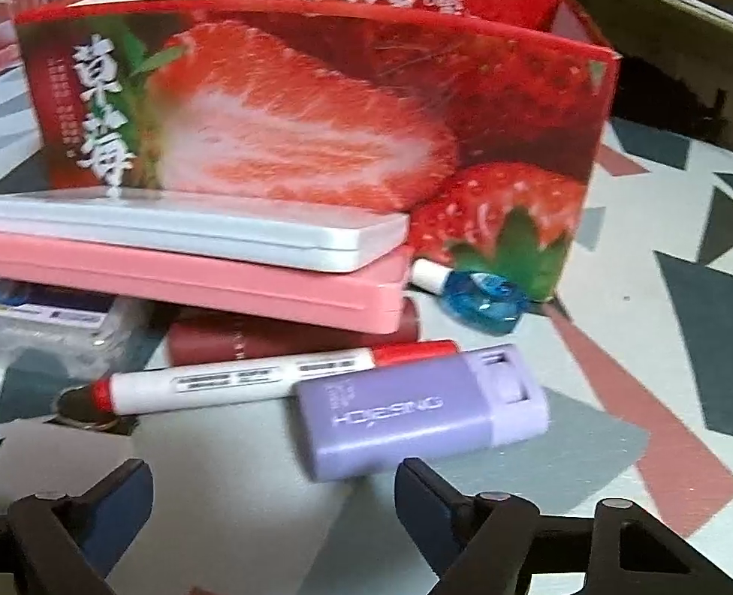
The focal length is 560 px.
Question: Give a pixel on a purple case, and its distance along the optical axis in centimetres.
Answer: [419, 412], 19 centimeters

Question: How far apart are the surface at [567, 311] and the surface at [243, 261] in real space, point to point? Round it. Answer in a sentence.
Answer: Taking depth into account, the surface at [567, 311] and the surface at [243, 261] are 17 centimeters apart.

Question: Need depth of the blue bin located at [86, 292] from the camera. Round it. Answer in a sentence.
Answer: I don't see any blue bin in this image.

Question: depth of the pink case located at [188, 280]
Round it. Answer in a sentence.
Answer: Relative to the camera, the pink case located at [188, 280] sits at a depth of 18 centimeters.

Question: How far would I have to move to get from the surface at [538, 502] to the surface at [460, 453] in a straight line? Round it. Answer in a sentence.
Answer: The Euclidean distance from the surface at [538, 502] to the surface at [460, 453] measures 4 centimeters.

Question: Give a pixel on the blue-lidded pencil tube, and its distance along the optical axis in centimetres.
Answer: This image doesn't seem to have a blue-lidded pencil tube in it.

